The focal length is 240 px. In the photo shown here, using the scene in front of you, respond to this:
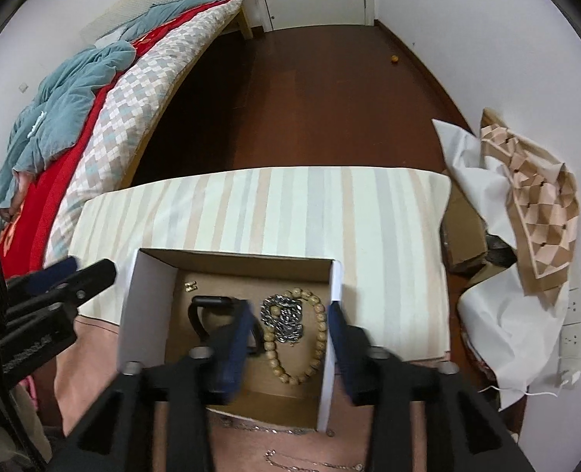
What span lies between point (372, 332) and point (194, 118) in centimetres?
124.7

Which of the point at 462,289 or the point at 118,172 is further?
the point at 462,289

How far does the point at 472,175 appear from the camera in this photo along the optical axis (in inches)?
18.42

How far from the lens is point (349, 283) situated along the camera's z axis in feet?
0.719

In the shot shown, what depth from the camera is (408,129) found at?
33.16 inches

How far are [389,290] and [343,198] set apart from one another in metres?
0.109

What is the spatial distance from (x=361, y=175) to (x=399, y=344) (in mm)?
186

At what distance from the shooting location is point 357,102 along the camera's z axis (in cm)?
93.8

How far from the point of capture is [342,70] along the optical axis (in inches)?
41.82

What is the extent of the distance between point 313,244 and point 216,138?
91.7 centimetres

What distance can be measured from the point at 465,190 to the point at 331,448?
2.021 feet

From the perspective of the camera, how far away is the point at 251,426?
17.7cm

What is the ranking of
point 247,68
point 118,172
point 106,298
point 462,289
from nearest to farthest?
point 106,298, point 118,172, point 462,289, point 247,68

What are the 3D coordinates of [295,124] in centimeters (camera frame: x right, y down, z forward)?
(2.0, -46.8, 92.4)

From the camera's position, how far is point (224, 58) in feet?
4.415

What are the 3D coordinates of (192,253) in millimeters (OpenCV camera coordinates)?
(-79, 14, 182)

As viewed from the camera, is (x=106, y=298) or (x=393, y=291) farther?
(x=106, y=298)

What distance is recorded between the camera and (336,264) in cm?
15.6

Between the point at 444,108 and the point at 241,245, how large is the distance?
1.201 meters

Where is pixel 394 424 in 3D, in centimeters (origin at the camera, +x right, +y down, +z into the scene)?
(2.7, 4.7, 4.2)

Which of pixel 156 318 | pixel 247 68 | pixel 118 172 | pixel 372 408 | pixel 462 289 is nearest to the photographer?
pixel 372 408

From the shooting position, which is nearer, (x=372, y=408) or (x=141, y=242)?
(x=372, y=408)

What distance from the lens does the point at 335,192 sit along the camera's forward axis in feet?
0.847
